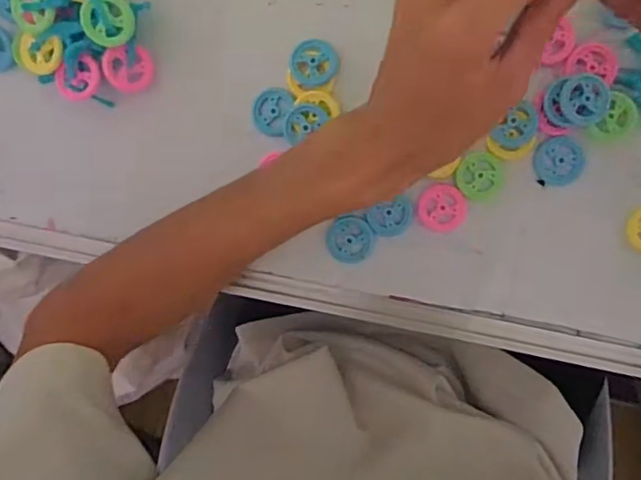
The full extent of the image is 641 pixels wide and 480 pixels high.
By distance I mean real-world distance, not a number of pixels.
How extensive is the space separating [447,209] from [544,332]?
0.10 metres

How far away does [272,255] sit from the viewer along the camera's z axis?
382 mm

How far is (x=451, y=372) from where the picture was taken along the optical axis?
47.0 cm

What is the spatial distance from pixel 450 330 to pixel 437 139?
6.89 inches

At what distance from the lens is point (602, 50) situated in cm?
33.3

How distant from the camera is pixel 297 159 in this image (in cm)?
29.8

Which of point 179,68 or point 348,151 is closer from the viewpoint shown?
point 348,151

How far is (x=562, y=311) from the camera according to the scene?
0.36 meters

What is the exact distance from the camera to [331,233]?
37.0cm

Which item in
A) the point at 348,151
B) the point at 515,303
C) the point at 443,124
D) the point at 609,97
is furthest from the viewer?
the point at 515,303

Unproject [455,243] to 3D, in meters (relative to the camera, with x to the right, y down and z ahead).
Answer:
(0.087, 0.003, 0.364)

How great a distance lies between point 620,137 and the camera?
0.34 metres

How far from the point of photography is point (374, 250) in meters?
0.37

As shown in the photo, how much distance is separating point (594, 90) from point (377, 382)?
0.27 metres

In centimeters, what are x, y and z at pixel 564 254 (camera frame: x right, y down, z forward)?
(15.5, 0.9, 35.6)

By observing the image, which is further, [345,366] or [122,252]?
[345,366]

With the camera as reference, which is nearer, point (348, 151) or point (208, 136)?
point (348, 151)

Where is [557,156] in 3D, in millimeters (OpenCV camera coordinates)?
(146, -51, 345)

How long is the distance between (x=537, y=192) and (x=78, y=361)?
285 millimetres

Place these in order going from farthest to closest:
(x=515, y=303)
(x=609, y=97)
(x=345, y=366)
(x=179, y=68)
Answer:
(x=345, y=366)
(x=179, y=68)
(x=515, y=303)
(x=609, y=97)

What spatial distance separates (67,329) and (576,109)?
0.32 metres

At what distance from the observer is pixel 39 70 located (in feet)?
1.22

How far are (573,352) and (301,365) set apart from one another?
193mm
